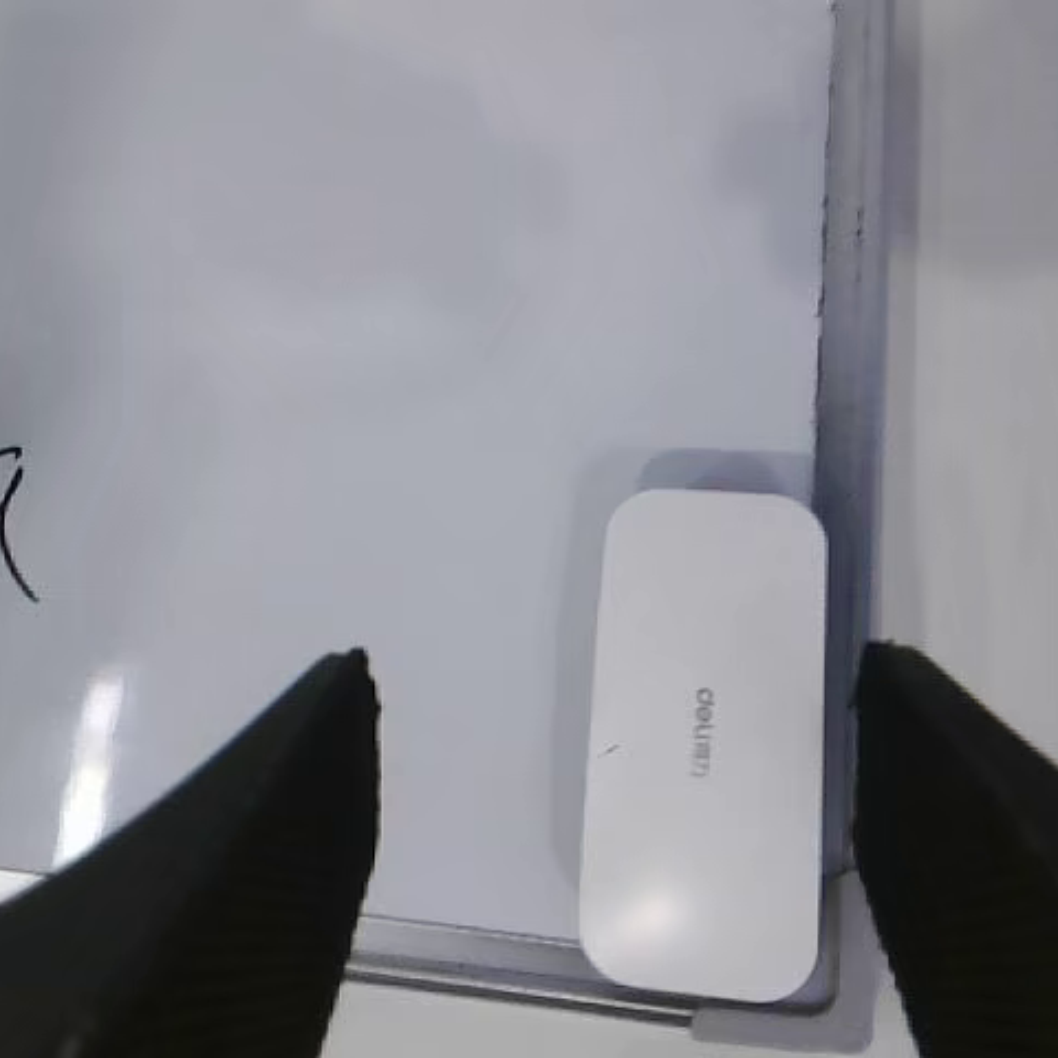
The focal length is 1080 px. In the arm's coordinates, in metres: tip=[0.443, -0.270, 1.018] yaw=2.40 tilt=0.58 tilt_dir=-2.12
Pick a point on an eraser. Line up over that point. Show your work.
Eraser: at (704, 739)
Going straight down, the gripper lands at: (676, 674)
Offset right in the picture ~ 0.007 m
Offset up in the picture ~ -0.017 m
Picture right, in the arm's axes = (cos(yaw), sin(yaw)) = (cos(2.40), sin(2.40)) = (-0.737, 0.675)
Picture up, in the arm's axes = (-sin(yaw), cos(yaw)) = (-0.675, -0.737)
Move = offset right * picture right + offset up * picture up = 0.007 * (-0.737, 0.675) + (-0.017) * (-0.675, -0.737) = (0.006, 0.017) m
Target = tip + move = (0.443, -0.270) + (0.006, 0.017) = (0.449, -0.253) m
Length of the move = sqrt(0.006**2 + 0.017**2) = 0.018 m
Lined up before moving (within 0.02 m)? 0.018 < 0.02, so yes
